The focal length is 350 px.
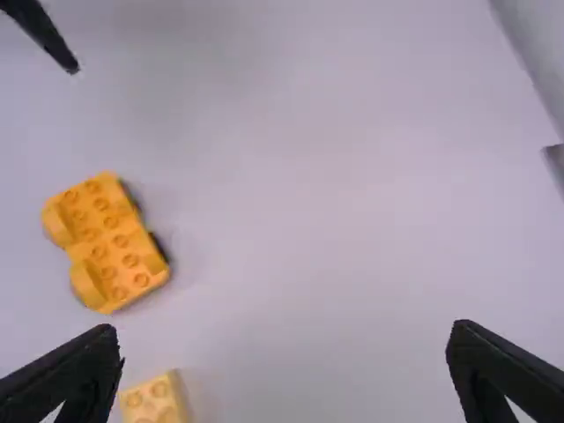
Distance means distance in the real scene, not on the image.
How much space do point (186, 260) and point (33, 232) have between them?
0.12 m

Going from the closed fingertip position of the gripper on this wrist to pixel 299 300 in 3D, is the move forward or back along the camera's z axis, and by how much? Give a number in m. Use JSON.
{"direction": "forward", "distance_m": 0.164}

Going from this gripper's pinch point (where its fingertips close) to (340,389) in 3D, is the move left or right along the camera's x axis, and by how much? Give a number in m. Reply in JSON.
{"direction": "right", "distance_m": 0.040}

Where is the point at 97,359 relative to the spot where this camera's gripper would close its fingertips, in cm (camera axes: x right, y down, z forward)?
(-4.6, 0.1, -1.1)

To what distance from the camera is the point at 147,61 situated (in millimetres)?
312

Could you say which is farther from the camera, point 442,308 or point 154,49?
point 154,49

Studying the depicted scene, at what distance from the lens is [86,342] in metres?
0.08

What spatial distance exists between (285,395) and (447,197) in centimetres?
20.8

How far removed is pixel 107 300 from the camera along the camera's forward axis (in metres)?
0.23

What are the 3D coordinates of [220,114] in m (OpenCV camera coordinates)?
(-0.055, -0.089, 0.302)

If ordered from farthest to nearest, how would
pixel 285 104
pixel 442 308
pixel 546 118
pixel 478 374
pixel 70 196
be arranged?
pixel 546 118, pixel 285 104, pixel 442 308, pixel 70 196, pixel 478 374

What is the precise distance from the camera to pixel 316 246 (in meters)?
0.27

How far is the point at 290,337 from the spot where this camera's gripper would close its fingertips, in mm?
164

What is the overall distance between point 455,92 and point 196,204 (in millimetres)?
270

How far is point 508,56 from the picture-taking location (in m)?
0.36

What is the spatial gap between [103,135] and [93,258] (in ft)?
0.37

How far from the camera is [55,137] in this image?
0.28 m

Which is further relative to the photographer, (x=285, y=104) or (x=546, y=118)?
(x=546, y=118)

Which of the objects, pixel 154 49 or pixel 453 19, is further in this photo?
pixel 453 19

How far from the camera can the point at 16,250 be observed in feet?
0.82

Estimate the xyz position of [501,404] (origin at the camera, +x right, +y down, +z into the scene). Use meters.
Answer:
(0.051, 0.044, 0.080)

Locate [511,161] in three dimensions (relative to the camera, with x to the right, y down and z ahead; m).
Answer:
(0.213, -0.050, 0.319)

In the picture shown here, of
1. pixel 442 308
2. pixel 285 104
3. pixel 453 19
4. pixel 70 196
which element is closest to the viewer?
pixel 70 196

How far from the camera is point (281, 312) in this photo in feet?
0.84

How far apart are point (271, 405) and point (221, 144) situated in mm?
204

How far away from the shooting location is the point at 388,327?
260 millimetres

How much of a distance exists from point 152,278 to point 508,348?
212mm
